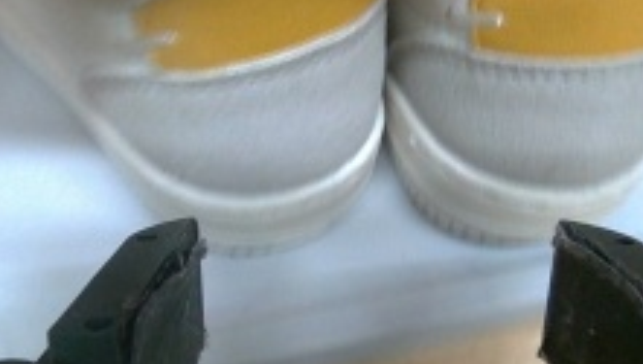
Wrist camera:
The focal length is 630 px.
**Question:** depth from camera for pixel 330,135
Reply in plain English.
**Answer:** Looking through the camera, pixel 330,135 is about 124 millimetres away.

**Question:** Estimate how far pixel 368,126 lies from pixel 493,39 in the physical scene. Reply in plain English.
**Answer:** A straight line from pixel 493,39 to pixel 368,126 would be 32 millimetres long.

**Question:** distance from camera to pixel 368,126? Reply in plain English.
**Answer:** The range from the camera to pixel 368,126 is 134 millimetres.

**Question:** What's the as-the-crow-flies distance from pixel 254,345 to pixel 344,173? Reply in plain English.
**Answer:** Measured in 3D, the distance from pixel 254,345 to pixel 344,173 is 41 millimetres.

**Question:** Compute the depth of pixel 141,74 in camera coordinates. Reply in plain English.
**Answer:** Pixel 141,74 appears at a camera distance of 110 millimetres.

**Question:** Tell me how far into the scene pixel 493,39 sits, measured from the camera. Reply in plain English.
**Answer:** The depth at pixel 493,39 is 114 millimetres.

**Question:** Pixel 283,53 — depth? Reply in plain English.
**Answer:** The image puts pixel 283,53 at a depth of 107 millimetres.

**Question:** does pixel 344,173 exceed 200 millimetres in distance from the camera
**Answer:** no

